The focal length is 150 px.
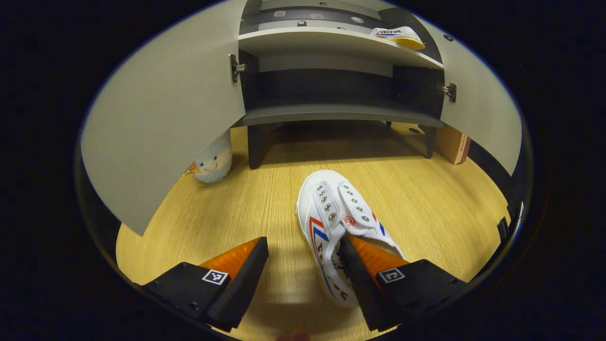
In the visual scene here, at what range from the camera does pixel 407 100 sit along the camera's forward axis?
0.355 metres

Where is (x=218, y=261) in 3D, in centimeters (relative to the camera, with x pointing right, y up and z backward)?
(-6.6, -8.0, -8.6)

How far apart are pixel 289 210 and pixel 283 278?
115 mm

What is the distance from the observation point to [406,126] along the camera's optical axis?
1.594 ft

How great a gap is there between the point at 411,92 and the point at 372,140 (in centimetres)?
24.8

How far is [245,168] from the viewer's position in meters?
0.308

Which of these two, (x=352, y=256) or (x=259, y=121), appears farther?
(x=259, y=121)

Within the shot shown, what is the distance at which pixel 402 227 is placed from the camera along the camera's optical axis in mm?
176

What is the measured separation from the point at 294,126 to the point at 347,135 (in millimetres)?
174

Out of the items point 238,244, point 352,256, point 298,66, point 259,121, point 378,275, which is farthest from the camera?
point 298,66

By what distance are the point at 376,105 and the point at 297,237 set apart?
0.353 metres

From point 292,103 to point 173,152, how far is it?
289 millimetres

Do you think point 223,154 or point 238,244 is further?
point 223,154

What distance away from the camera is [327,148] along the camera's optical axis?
35.2 cm

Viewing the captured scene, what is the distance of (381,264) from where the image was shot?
79mm

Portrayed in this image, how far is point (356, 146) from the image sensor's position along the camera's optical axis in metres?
0.356

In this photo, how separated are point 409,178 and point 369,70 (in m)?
0.421

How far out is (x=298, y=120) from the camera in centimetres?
24.9

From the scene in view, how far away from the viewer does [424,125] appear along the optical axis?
0.841 ft

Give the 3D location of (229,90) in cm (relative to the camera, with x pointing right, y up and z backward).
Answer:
(-10.4, 13.1, -16.8)

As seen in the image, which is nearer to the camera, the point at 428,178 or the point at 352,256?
the point at 352,256

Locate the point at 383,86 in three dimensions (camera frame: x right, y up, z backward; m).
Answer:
(0.294, 0.351, -0.408)

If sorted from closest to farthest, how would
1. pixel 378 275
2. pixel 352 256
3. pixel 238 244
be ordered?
pixel 378 275
pixel 352 256
pixel 238 244
